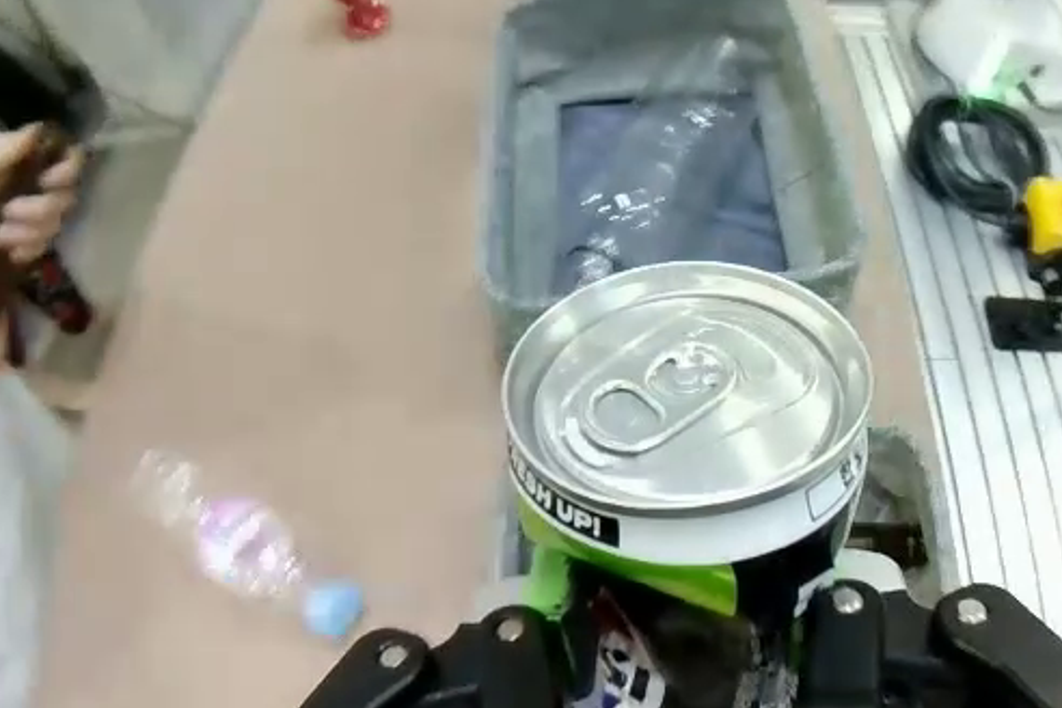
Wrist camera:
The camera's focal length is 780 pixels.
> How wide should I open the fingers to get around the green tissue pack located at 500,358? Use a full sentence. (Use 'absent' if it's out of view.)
absent
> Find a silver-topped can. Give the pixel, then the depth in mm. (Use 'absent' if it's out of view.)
689,424, 110 mm
